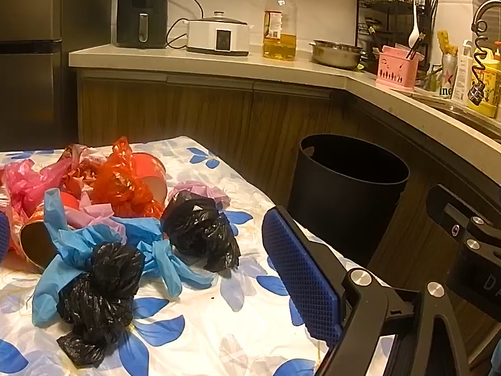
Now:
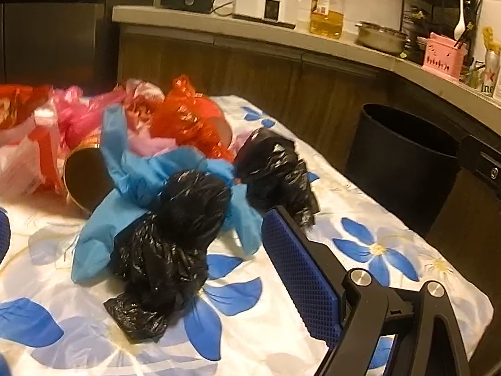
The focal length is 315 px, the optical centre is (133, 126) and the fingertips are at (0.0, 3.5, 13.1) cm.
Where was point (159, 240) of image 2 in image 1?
[91, 294]
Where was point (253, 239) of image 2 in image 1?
[174, 285]
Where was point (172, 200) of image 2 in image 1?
[94, 267]
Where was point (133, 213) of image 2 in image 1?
[72, 273]
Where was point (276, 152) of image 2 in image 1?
[195, 211]
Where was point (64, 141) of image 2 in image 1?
[21, 208]
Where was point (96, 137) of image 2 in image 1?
[41, 213]
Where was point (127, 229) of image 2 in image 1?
[68, 285]
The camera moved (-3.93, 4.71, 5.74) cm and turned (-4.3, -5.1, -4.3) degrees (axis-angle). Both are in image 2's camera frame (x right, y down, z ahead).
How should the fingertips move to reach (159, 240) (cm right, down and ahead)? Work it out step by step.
Match in image 1: (91, 294)
Lens distortion: too large to triangulate
Depth ≈ 18.2 cm
Right of the camera ≈ 1.6 cm
Down from the camera ≈ 6.9 cm
From the fingertips = (right, down, depth) - fingertips = (1.6, 6.9, 18.2) - (0.0, 3.5, 13.1) = (1.6, 3.4, 5.1) cm
Would the fingertips close on that exact spot? no
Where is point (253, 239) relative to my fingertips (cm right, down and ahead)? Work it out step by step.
Match in image 1: (174, 285)
Lens distortion: too large to triangulate
Depth ≈ 21.8 cm
Right of the camera ≈ 9.2 cm
Down from the camera ≈ 8.7 cm
From the fingertips = (right, down, depth) - fingertips = (9.2, 8.7, 21.8) - (0.0, 3.5, 13.1) = (9.2, 5.2, 8.7) cm
Would the fingertips close on that exact spot? no
